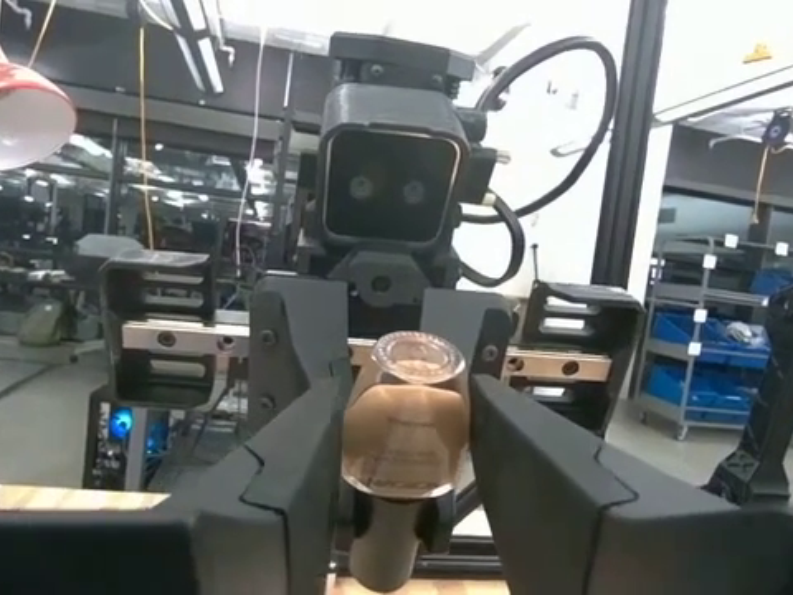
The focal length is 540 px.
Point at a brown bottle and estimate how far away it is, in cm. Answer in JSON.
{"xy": [407, 420], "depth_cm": 9.8}
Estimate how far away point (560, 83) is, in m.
3.971
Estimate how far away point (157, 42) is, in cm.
426.1
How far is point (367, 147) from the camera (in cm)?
16.8
